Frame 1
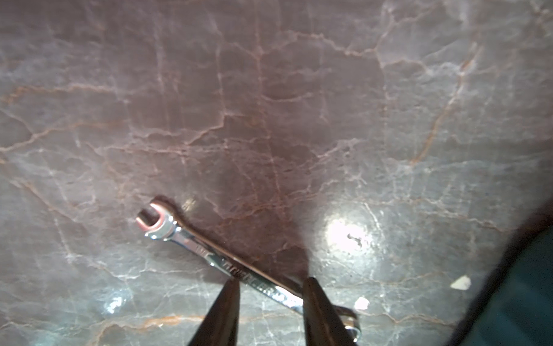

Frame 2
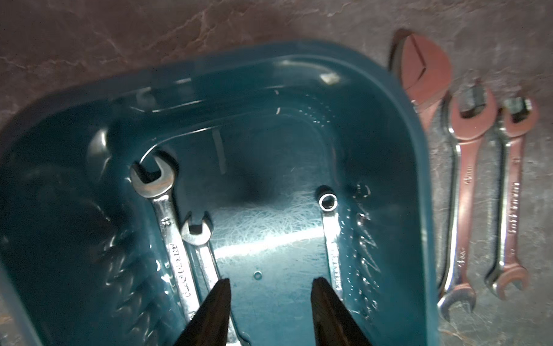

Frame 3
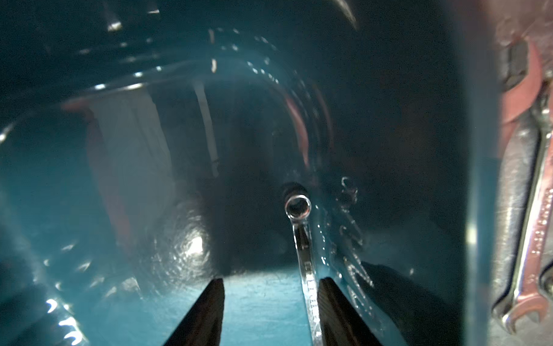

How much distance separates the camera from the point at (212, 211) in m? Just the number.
0.098
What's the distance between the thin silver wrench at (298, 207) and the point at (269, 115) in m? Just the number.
0.044
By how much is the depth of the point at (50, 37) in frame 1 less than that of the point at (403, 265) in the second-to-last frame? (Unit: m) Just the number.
0.034
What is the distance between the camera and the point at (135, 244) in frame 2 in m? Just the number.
0.129
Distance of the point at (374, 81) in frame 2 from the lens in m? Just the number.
0.072
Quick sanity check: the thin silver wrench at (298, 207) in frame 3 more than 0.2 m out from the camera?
No.
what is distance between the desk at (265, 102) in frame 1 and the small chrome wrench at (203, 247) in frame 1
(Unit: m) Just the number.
0.068
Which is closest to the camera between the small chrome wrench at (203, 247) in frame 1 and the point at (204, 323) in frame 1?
point at (204, 323) in frame 1
